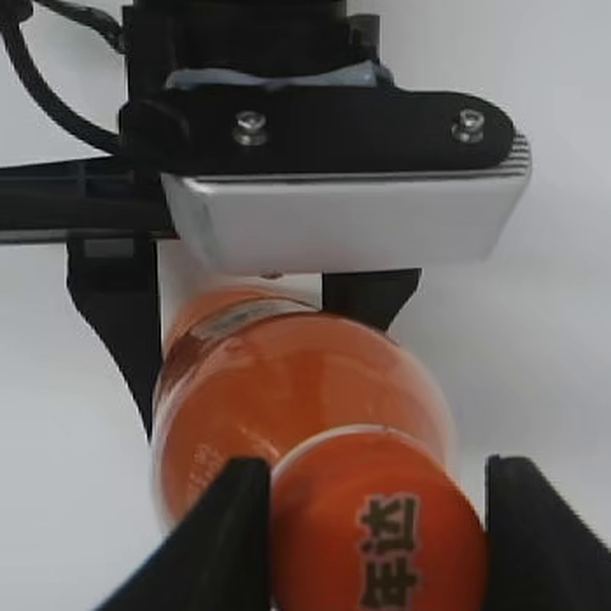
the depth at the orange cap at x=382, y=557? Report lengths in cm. 10.7 cm.
